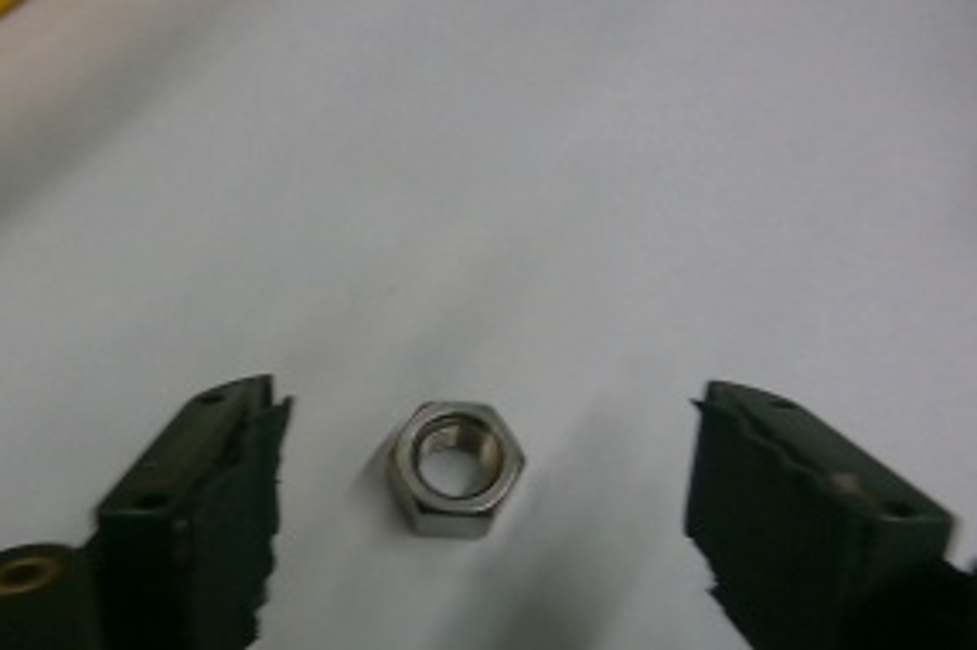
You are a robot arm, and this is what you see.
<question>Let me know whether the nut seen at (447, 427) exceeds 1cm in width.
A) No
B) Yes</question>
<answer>B</answer>
